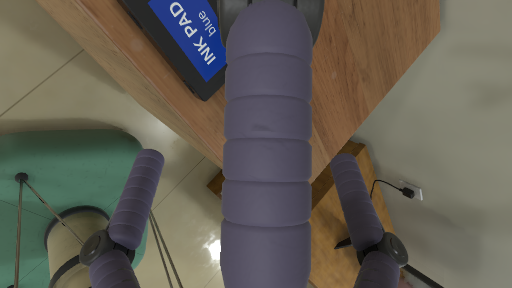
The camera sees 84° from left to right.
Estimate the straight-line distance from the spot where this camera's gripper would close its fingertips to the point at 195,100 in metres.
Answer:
0.172

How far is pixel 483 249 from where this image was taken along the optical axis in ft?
3.519

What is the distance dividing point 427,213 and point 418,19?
949 millimetres

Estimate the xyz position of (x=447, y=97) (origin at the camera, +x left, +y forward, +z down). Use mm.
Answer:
(-450, 670, -109)

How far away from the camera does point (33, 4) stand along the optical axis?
2.569ft

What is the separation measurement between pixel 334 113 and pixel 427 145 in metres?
0.575

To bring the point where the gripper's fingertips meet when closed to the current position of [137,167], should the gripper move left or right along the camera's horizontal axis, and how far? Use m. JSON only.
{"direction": "left", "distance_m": 0.053}

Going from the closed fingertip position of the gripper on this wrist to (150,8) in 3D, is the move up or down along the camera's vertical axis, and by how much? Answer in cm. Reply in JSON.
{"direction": "up", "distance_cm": 9.2}

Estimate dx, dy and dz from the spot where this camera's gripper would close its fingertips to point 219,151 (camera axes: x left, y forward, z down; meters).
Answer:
(0.040, 0.198, 0.022)

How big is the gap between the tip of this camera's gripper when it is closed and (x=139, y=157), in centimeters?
5.9

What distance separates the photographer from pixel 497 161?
2.324 ft

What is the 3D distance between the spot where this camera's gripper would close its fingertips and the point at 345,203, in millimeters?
60

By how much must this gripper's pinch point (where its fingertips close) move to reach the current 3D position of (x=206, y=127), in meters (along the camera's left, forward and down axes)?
(0.051, 0.177, -0.004)

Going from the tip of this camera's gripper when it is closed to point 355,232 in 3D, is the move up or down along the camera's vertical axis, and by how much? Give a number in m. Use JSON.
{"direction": "down", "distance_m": 0.051}

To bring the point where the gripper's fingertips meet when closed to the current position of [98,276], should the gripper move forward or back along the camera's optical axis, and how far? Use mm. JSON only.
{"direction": "back", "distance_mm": 31}

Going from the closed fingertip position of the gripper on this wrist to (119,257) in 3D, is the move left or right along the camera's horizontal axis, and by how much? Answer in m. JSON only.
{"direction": "left", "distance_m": 0.049}

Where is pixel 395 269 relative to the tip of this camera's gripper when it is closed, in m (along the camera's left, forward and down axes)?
(-0.055, -0.022, 0.061)

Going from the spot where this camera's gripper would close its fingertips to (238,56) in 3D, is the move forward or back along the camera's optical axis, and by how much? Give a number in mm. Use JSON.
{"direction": "back", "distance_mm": 88}

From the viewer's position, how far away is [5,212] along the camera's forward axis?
735 millimetres

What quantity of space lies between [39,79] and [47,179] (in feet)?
1.008
